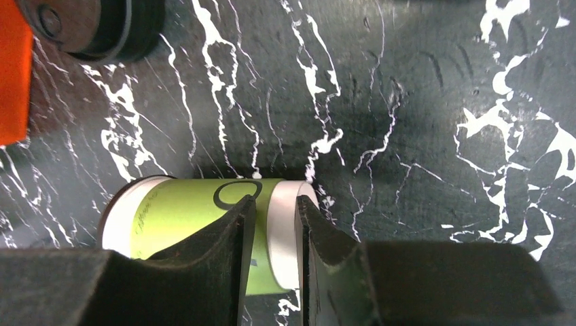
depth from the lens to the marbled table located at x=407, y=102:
152 millimetres
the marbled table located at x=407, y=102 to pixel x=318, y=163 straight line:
64 millimetres
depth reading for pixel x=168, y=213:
164 millimetres
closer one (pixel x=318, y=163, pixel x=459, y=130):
pixel x=459, y=130
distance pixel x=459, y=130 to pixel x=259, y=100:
113 millimetres
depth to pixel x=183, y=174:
240 millimetres
